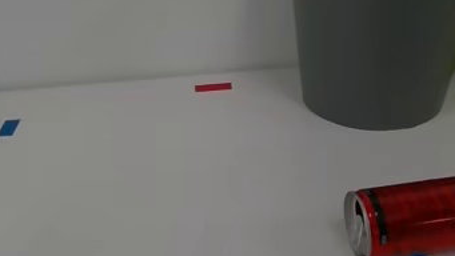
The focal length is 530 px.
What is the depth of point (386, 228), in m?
0.358
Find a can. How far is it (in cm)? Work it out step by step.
Location: (423, 216)
Opposite edges: (419, 182), (429, 252)
Size in pixels = sqrt((429 - 419)^2 + (252 - 182)^2) = 71 px
Real size ≈ 5.0 cm
Depth = focal length * real size / size in pixels = 530 * 5.0 / 71 = 37.3 cm
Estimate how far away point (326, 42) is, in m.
0.511
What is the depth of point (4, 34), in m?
0.652
